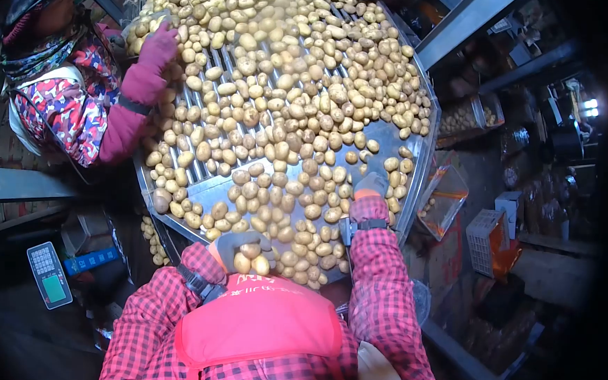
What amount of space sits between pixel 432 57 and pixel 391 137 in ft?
1.163

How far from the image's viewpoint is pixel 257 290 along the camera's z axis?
1.046ft

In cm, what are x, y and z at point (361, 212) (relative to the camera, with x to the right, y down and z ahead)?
(13.6, 5.2, 49.4)

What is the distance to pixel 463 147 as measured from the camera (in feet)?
4.582

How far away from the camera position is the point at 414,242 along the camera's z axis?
1381 mm

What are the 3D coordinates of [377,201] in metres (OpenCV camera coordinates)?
(0.173, 0.028, 0.486)

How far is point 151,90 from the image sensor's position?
0.344 metres

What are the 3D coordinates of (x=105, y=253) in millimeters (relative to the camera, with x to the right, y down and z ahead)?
(-931, 318, 662)

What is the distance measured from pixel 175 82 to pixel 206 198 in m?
0.388

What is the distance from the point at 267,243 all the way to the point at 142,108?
1.354 feet

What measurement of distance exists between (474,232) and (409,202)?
1.337 m

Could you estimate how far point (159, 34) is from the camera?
1.006 feet

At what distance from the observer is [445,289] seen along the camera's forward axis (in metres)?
1.392

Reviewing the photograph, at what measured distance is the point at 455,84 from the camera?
1.467m

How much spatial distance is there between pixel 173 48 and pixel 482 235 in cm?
209.0

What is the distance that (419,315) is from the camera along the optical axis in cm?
110.4

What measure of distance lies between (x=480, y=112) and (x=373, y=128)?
814 mm

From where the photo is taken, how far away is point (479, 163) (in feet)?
4.595

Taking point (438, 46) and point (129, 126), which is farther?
point (438, 46)
